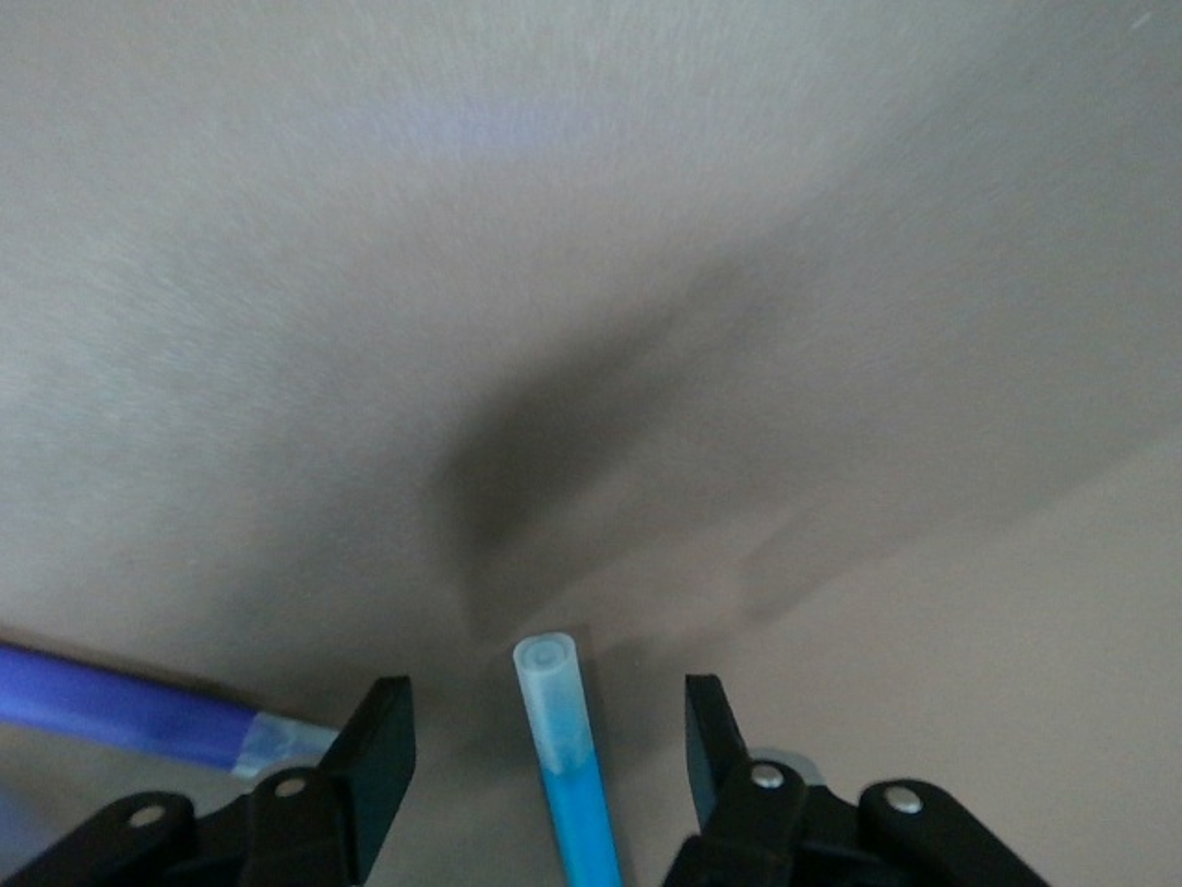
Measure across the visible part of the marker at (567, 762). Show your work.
Real span ≈ 1.5 cm
Opposite edges: (540, 768), (596, 757)
Span in pixels = sqrt((596 - 540)^2 + (768 - 757)^2) = 57 px
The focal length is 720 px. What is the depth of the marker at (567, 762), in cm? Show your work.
Distance from the camera = focal length * real span / span in pixels = 720 * 1.5 / 57 = 18.9 cm
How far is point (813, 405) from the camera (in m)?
0.158
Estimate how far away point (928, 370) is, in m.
0.155
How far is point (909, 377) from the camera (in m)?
0.156
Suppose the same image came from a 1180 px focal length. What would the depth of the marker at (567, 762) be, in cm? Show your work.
Distance from the camera = focal length * real span / span in pixels = 1180 * 1.5 / 57 = 31.1 cm
